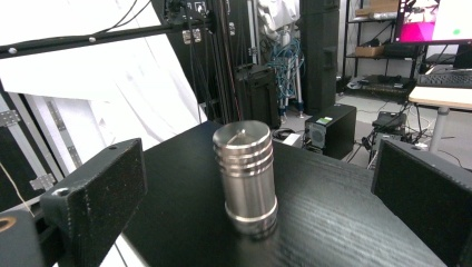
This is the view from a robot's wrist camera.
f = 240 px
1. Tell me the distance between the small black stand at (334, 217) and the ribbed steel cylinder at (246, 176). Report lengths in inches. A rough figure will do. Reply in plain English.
I'd say 3 inches.
